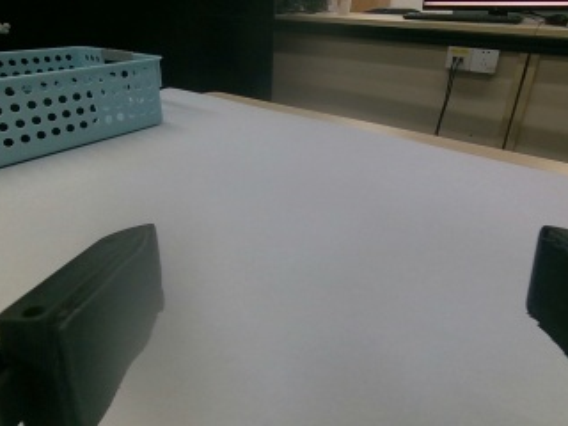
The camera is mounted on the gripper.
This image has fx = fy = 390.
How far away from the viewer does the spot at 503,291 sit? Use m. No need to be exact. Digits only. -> 0.23
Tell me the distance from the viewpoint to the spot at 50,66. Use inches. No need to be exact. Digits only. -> 22
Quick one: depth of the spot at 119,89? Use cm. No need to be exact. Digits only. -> 46
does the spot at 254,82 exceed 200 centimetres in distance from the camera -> Nope
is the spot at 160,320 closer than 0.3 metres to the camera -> Yep
